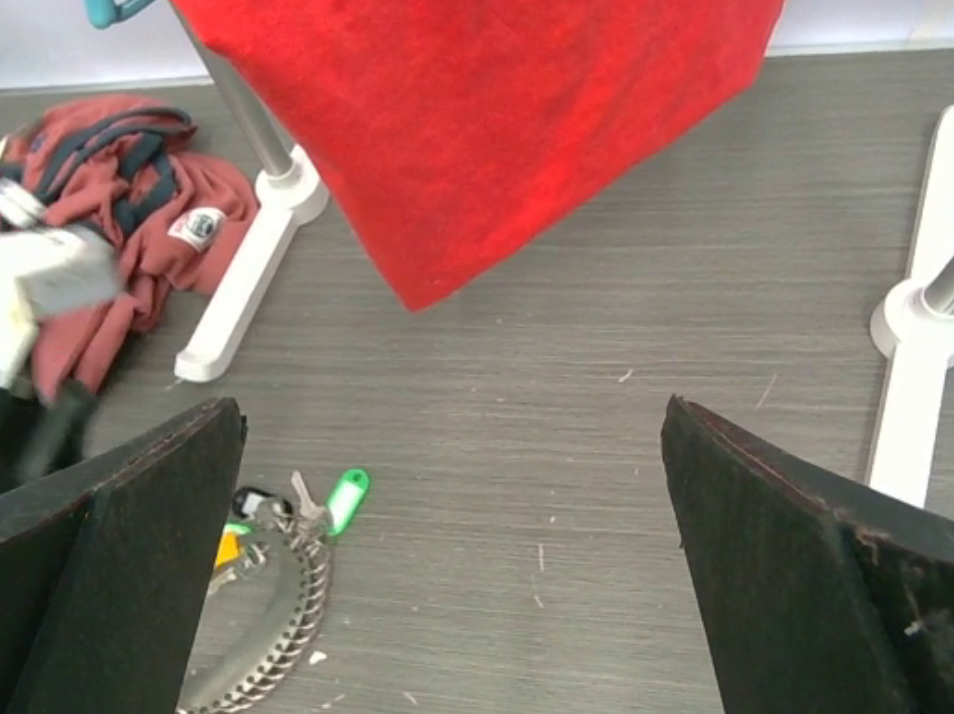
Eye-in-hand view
Sideways adjustment for the red cloth at <476, 43>?
9 mm to the right
Advance the TCP 330 mm along its approach direction: would it remain short of the red cloth at <476, 43>?
No
